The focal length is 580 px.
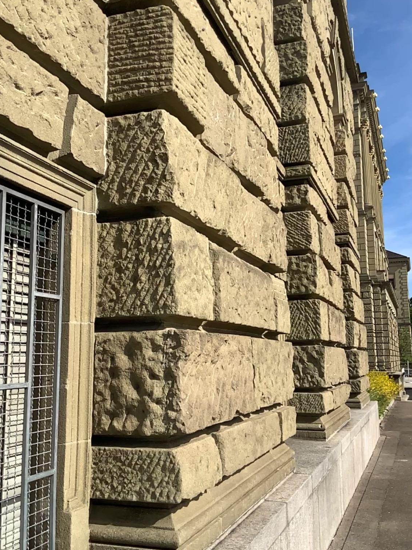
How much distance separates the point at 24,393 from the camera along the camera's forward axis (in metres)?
2.38

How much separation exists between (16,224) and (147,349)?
755 millimetres

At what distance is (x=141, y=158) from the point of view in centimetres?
264

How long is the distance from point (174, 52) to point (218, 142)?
75cm

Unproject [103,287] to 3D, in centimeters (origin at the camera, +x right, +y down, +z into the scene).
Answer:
(-45, 5, 258)

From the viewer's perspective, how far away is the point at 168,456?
7.98ft

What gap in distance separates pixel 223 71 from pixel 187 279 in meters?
1.58

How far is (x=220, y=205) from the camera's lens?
10.8ft

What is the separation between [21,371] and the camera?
7.78 ft

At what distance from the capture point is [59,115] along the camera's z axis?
241 cm

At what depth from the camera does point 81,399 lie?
8.27 feet

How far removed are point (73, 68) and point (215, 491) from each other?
2053 mm

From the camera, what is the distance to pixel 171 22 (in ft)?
9.22

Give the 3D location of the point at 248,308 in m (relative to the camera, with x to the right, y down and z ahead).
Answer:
(0.26, 0.21, 3.58)

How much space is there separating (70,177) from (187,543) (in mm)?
1667

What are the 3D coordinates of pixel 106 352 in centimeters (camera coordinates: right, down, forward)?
(-44, 34, 255)

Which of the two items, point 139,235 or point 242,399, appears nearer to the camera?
point 139,235

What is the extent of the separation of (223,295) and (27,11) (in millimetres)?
1650

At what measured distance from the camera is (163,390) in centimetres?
247
